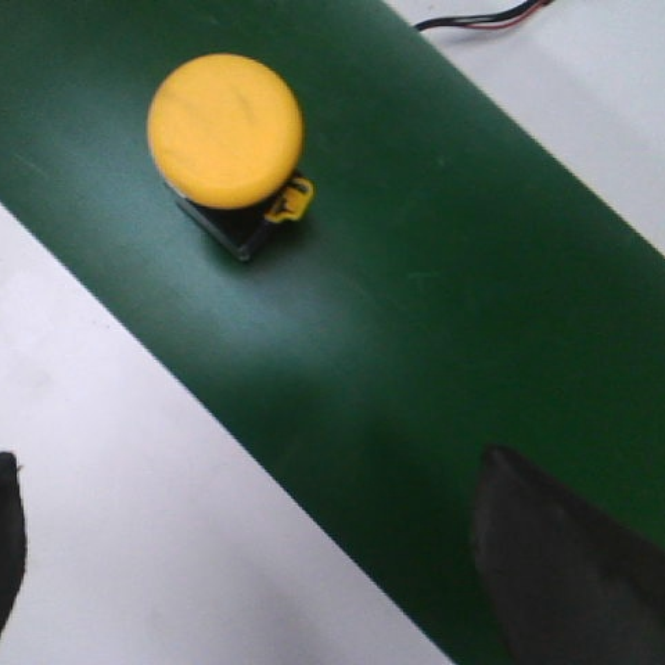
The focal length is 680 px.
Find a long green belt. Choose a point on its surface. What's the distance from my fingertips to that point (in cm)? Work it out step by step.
Where the fingertips would meet: pixel (266, 503), depth ≈ 11.7 cm
Long green belt: pixel (457, 304), depth ≈ 23.2 cm
Forward = object depth - fingertip depth = 23.2 - 11.7 = 11.5 cm
Right of the fingertips ≈ 6.8 cm
Down from the fingertips ≈ -3.6 cm
Straight-line distance = √(forward² + right² + down²) = √(11.5² + 6.8² + (-3.6)²) = 13.8 cm
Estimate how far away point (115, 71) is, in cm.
24.4
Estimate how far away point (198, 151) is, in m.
0.157
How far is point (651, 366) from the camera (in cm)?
22.8
